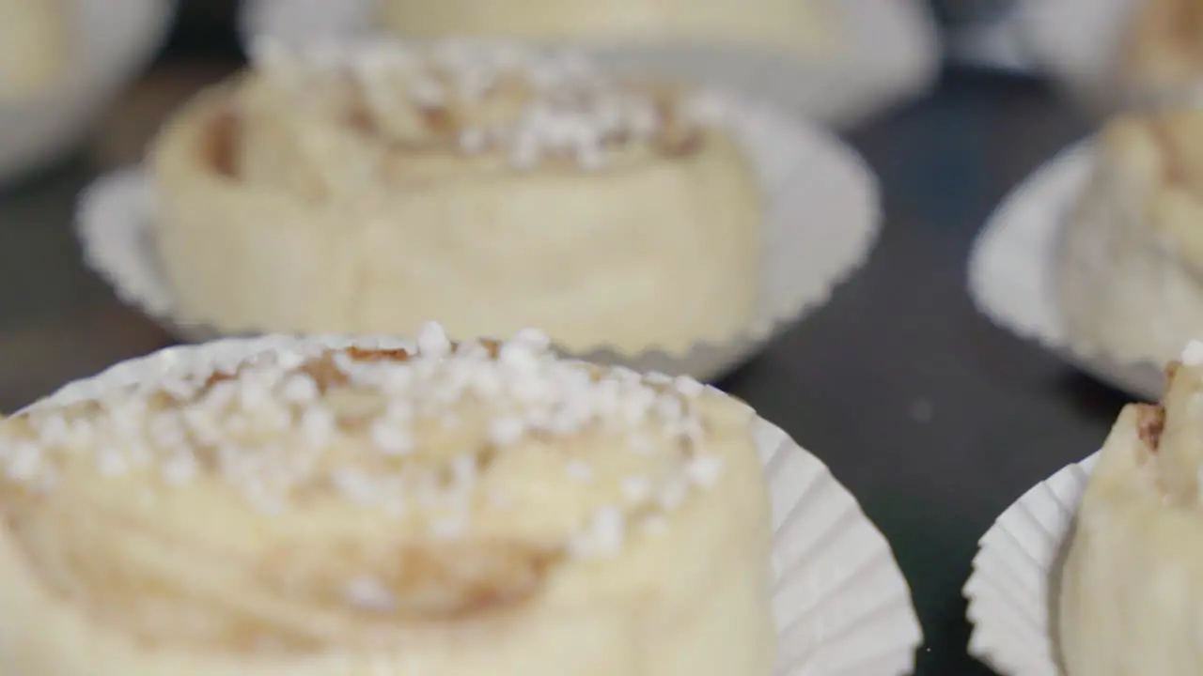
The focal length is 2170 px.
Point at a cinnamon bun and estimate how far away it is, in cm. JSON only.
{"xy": [455, 201], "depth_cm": 27.7}
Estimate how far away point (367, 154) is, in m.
0.285
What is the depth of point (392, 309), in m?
0.280
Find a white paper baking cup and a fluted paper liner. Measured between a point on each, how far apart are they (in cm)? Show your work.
White paper baking cup: at (793, 236), depth ≈ 31.8 cm
Fluted paper liner: at (810, 534), depth ≈ 23.0 cm
Gap across the image ≈ 3.6 cm
Depth gap = 31.8 - 23.0 = 8.8 cm
Straight-line distance = √(gap across the image² + depth gap²) = √(3.6² + 8.8²) = 9.5 cm
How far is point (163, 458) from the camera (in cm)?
20.9
